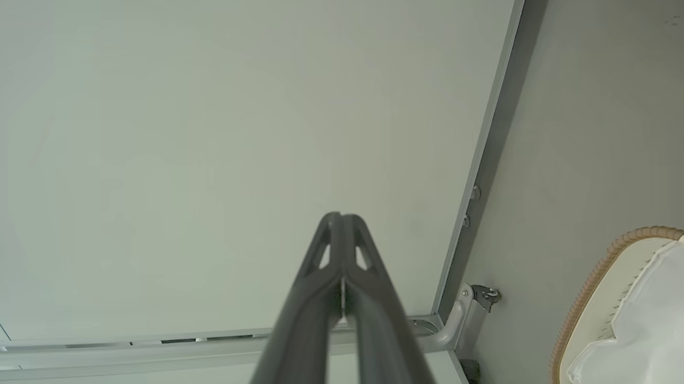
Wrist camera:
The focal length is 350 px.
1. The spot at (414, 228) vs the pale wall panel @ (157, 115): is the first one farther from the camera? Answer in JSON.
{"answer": true}
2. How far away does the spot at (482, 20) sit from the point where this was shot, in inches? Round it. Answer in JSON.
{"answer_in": 26}
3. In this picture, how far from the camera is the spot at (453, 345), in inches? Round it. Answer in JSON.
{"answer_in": 36}
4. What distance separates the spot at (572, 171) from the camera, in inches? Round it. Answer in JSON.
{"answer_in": 24}
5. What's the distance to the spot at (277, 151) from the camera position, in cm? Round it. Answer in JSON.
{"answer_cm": 73}
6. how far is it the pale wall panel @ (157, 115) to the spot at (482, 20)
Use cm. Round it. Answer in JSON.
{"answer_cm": 63}
